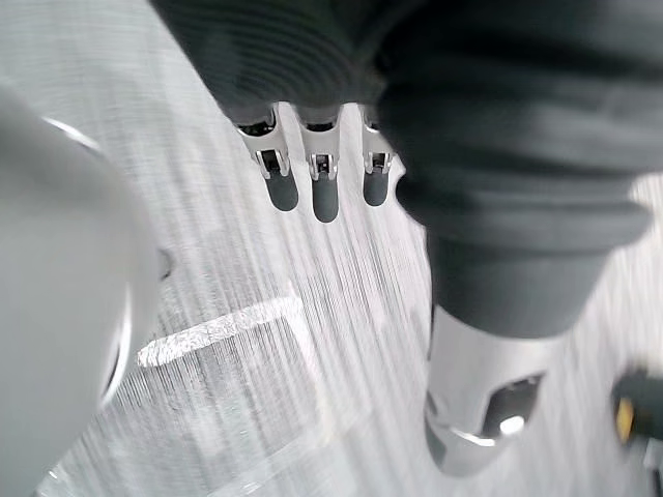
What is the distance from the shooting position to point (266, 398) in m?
0.550

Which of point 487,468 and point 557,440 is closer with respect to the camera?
point 487,468

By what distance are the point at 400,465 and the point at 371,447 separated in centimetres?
9.8

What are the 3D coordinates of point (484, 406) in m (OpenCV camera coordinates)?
(0.032, 0.034, 0.071)

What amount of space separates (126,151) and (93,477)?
1.491ft

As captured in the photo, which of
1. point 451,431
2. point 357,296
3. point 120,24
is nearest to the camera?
point 451,431

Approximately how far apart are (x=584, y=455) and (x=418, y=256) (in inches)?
42.57

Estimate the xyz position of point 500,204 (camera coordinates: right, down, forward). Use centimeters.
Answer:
(2.6, -0.9, 5.1)

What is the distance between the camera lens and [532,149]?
4.6cm

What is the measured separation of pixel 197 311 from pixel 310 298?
19.9cm

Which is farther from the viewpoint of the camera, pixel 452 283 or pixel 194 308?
pixel 194 308

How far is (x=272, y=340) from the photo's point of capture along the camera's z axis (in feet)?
1.841

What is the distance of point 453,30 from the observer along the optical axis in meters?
0.041

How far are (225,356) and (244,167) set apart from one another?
1.061ft

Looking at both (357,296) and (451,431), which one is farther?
(357,296)

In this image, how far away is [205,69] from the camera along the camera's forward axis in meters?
0.067

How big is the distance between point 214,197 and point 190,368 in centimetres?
27.5

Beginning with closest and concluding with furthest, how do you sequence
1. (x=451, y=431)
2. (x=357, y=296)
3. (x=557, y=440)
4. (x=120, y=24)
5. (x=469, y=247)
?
(x=469, y=247), (x=451, y=431), (x=120, y=24), (x=357, y=296), (x=557, y=440)

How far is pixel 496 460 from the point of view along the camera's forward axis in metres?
0.856

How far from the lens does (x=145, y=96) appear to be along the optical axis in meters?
0.465

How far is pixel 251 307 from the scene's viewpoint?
1.783 feet

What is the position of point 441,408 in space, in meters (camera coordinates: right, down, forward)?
(0.024, 0.036, 0.075)

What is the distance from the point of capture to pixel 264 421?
54.6cm
